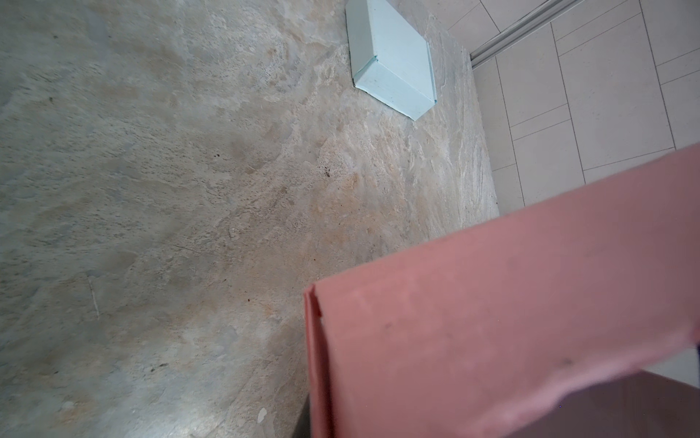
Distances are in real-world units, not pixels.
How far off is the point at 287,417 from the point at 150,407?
10.2 centimetres

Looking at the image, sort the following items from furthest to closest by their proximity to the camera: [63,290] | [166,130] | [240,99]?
[240,99] → [166,130] → [63,290]

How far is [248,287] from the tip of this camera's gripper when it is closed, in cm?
12.9

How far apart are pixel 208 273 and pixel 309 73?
9.04 inches

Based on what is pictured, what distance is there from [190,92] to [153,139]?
0.159ft

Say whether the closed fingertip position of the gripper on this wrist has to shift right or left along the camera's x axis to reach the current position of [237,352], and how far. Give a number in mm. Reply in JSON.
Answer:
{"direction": "left", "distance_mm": 76}

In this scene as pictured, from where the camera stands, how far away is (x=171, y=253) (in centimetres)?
16.9

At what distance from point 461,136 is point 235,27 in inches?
20.05

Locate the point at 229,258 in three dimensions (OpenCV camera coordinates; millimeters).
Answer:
(-86, 19, 194)

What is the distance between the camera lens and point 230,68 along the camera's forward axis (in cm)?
21.8

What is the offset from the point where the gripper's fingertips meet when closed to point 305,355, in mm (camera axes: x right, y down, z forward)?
(-29, 53, 130)

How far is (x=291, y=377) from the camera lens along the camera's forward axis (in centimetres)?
21.2

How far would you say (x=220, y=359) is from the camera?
0.587 ft

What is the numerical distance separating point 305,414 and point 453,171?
52.8 cm

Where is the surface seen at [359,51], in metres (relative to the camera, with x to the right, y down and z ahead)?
(0.028, -0.220, 0.317)

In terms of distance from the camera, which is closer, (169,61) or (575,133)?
(169,61)

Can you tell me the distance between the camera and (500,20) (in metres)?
0.635

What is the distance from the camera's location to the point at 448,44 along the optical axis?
597 mm

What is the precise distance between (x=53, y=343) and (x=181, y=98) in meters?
0.165

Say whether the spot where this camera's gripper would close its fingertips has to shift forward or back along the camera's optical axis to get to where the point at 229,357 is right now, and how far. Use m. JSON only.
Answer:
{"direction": "forward", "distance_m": 0.089}

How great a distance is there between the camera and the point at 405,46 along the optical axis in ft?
1.160

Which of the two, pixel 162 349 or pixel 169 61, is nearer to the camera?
pixel 162 349

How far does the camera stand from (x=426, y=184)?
419mm

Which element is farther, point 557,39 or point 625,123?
point 557,39

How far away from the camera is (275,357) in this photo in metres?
0.205

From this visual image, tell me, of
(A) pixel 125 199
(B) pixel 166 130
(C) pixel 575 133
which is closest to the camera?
(A) pixel 125 199

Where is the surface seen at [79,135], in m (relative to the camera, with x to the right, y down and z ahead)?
(-0.157, -0.056, 0.148)
